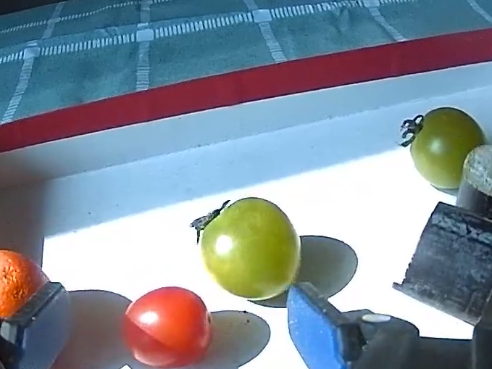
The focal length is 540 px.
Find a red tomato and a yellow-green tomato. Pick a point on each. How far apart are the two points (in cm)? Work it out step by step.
Red tomato: at (167, 330), depth ≈ 15.5 cm
Yellow-green tomato: at (251, 249), depth ≈ 17.1 cm
Difference across the image ≈ 3.5 cm
Depth difference = 17.1 - 15.5 = 1.6 cm
Total distance = √(difference across the image² + depth difference²) = √(3.5² + 1.6²) = 3.8 cm
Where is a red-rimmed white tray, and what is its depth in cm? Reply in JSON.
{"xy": [98, 190], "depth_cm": 25.1}
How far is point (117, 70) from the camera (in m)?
0.366
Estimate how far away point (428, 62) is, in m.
0.268
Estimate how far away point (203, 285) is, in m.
0.195
